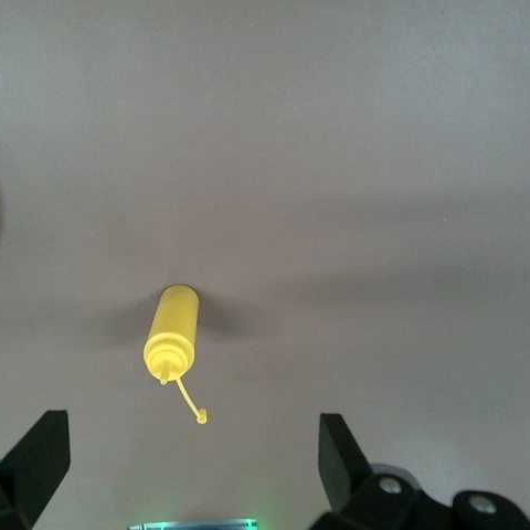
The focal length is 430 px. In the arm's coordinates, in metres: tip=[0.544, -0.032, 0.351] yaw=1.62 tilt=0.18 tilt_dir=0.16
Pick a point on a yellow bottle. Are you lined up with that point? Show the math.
Yellow bottle: pixel (170, 345)
Going straight down, the gripper lands at: (207, 230)
Gap right in the picture ~ -0.034 m
Gap up in the picture ~ -0.076 m
Picture right, in the arm's axes = (cos(yaw), sin(yaw)) = (cos(1.62), sin(1.62)) = (-0.049, 0.999)
Picture up, in the arm's axes = (-sin(yaw), cos(yaw)) = (-0.999, -0.049)
Move = gap right * picture right + gap up * picture up = -0.034 * (-0.049, 0.999) + (-0.076) * (-0.999, -0.049) = (0.078, -0.030) m
New position = tip + move = (0.544, -0.032) + (0.078, -0.030) = (0.622, -0.062) m
Length of the move = sqrt(0.078**2 + (-0.030)**2) = 0.084 m
Lined up (within 0.02 m)? 0.084 >= 0.02, so no
